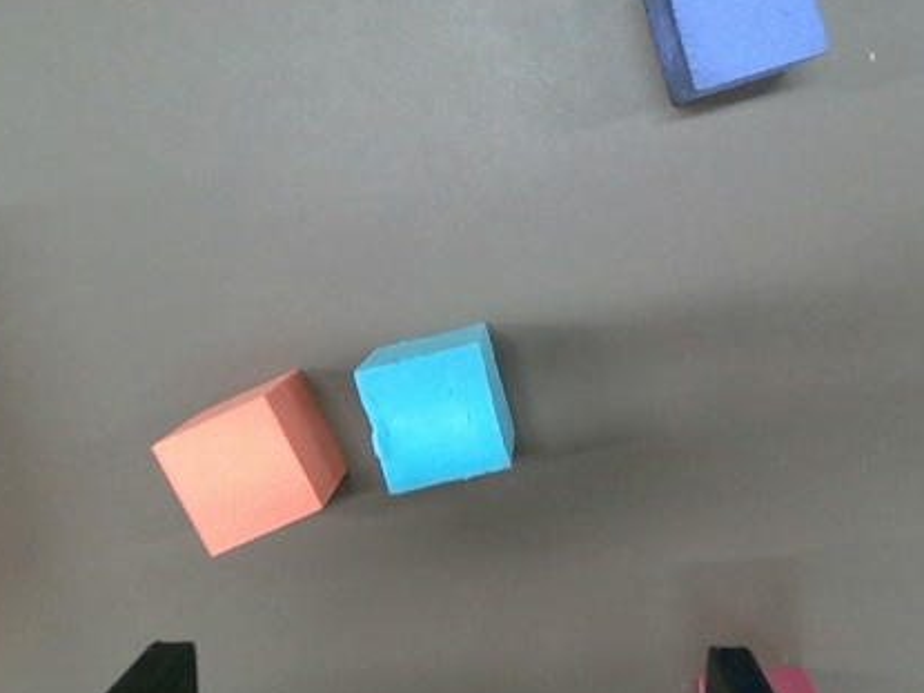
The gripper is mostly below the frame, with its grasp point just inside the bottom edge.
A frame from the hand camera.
<question>From where the fingers are now, what move reaches the blue block at [437, 415]? Give all three directions.</question>
<answer>left by 0.023 meters, up by 0.008 meters, forward by 0.228 meters</answer>
<question>Along the approach axis only, how far from the fingertips to the orange block at [250, 462]?</question>
<answer>0.229 meters</answer>
<question>How big is the sideways gap from the hand to the orange block at [250, 462], and which way?</question>
<answer>left by 0.109 meters</answer>
